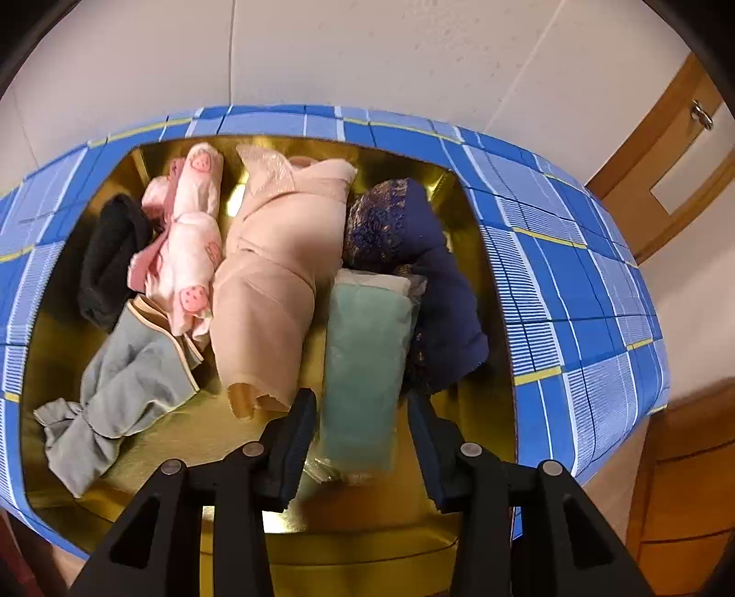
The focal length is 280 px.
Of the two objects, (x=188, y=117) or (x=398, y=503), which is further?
(x=188, y=117)

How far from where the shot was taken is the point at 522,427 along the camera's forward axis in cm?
17.3

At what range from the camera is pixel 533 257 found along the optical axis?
25.1 centimetres

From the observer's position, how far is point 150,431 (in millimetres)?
125

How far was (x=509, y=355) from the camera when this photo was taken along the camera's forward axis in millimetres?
134

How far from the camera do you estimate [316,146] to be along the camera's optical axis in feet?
0.583

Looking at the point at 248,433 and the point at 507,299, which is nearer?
the point at 248,433

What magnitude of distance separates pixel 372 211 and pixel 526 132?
416 millimetres

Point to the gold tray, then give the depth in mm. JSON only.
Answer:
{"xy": [478, 404], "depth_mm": 149}

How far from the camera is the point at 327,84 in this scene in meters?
0.262

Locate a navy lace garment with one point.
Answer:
[414, 239]

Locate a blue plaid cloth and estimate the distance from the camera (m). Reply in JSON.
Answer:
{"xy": [574, 322], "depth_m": 0.232}

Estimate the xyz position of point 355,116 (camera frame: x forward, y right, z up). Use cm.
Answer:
(27.8, -1.0, 24.7)

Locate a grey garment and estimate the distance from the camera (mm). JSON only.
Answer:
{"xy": [129, 381], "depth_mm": 100}

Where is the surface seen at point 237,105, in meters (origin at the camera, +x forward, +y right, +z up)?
(0.244, -0.153, 0.261)

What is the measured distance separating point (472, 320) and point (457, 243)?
6.7 centimetres

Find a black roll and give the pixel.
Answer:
(110, 257)

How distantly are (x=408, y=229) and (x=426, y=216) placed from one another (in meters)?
0.020

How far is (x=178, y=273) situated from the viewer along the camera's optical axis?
4.75 inches

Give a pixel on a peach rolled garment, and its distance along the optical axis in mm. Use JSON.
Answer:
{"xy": [276, 285], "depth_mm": 116}

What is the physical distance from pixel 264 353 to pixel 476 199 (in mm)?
264

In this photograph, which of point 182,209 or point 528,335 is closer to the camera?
point 182,209

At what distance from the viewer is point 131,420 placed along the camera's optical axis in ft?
0.329
